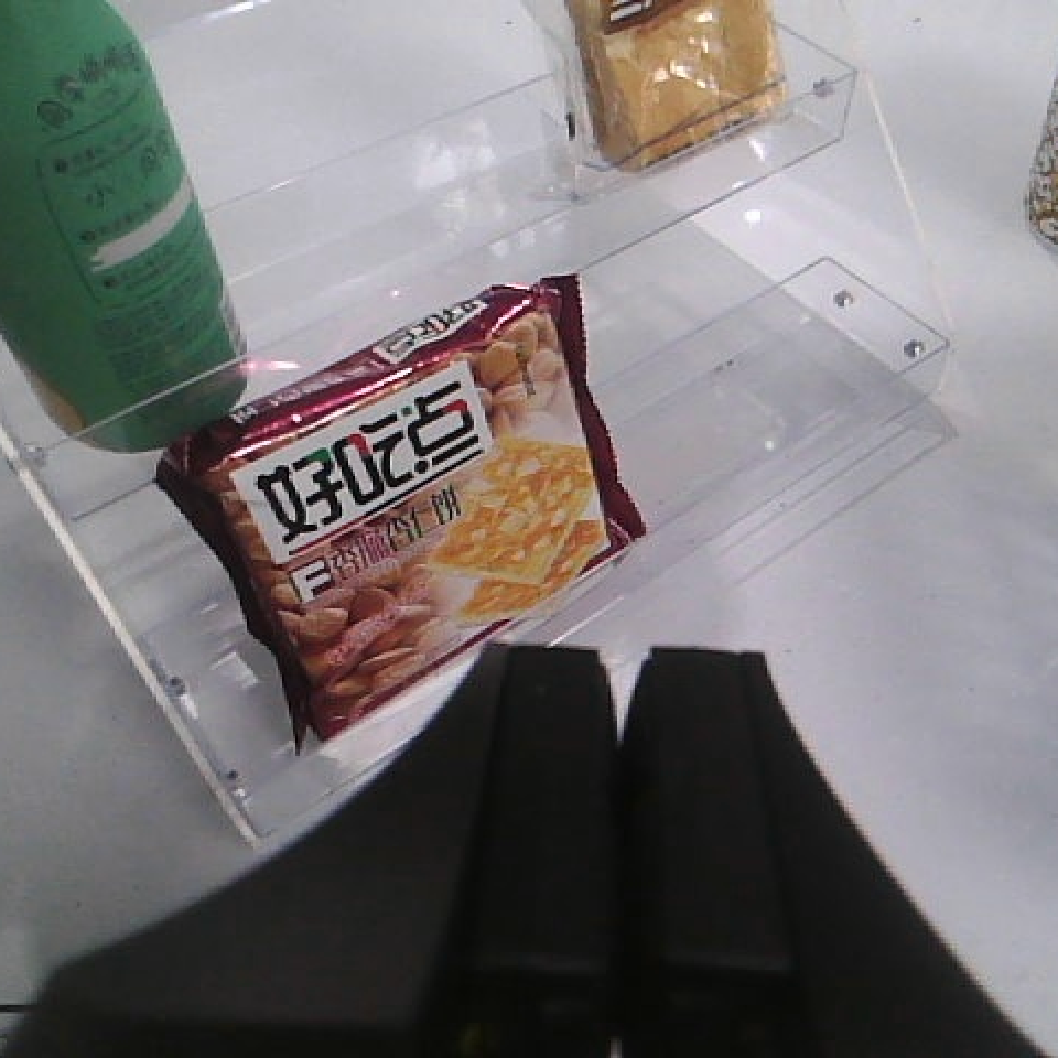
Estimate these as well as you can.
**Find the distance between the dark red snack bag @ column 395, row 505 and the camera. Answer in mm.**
Approximately 346mm

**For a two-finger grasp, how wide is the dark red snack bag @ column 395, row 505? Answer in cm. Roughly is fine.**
Approximately 14cm

